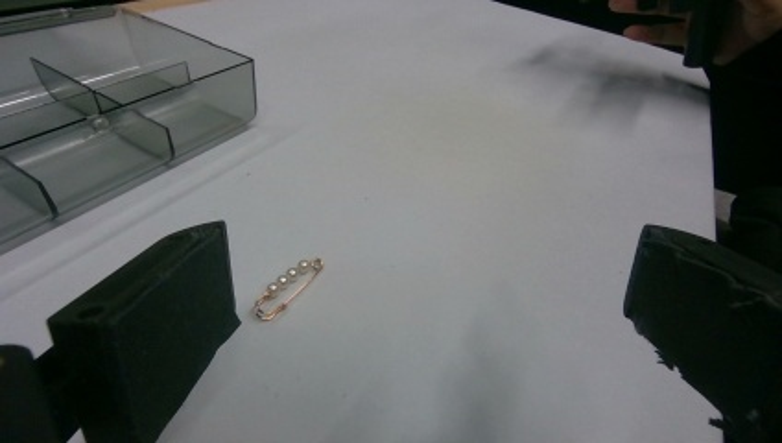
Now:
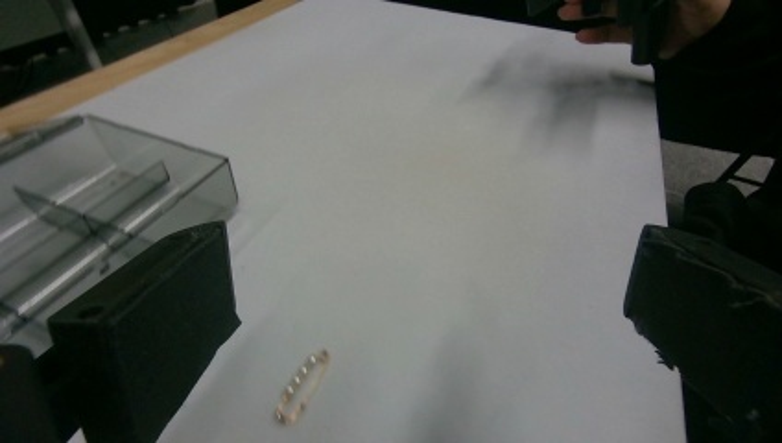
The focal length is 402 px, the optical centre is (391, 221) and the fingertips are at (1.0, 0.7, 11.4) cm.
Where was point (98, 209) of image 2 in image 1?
[110, 93]
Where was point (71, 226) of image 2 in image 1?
[78, 98]
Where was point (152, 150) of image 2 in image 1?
[177, 49]
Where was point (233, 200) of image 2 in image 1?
[251, 111]
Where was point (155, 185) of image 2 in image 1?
[173, 87]
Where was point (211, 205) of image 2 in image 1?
[225, 114]
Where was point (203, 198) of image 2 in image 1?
[219, 107]
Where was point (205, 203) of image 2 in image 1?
[219, 112]
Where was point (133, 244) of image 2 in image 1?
[141, 128]
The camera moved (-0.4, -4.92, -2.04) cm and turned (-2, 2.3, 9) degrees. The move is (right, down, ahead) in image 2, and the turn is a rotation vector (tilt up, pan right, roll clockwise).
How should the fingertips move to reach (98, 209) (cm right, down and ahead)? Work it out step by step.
Match in image 1: (110, 93)
Lens distortion: small
Without the rotation = (110, 93) rotated by (2, -2.3, -9) degrees = (64, 122)
Disparity in y = 122 − 209 = -87 px
Pixels from centre = 122 − 221 = -99 px
Depth = (focal length × move down − pixels from centre × move ahead) / disparity = (402 × (-4.92) − (-99) × (-2.04)) / (-87) = (-1977.84 − 201.96) / (-87) = -2179.8 / (-87) = 25.1 cm
Right of the camera ≈ -18.5 cm
Down from the camera ≈ -0.8 cm
From the fingertips = (right, down, depth) − fingertips = (-18.5, -0.8, 25.1) − (1.0, 0.7, 11.4) = (-19.5, -1.5, 13.7) cm
Is that point where the fingertips would close? no
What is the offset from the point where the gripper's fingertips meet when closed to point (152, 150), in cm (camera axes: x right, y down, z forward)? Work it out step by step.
Match in image 1: (177, 49)
Lens distortion: small
Without the rotation = (177, 49) rotated by (2, -2.3, -9) degrees = (126, 66)
Disparity in y = 66 − 150 = -84 px
Pixels from centre = 66 − 221 = -155 px
Depth = (focal length × move down − pixels from centre × move ahead) / disparity = (402 × (-4.92) − (-155) × (-2.04)) / (-84) = (-1977.84 − 316.2) / (-84) = -2294.04 / (-84) = 27.3 cm
Right of the camera ≈ -16.4 cm
Down from the camera ≈ -4.9 cm
From the fingertips = (right, down, depth) − fingertips = (-16.4, -4.9, 27.3) − (1.0, 0.7, 11.4) = (-17.4, -5.6, 15.9) cm
Is that point where the fingertips would close? no
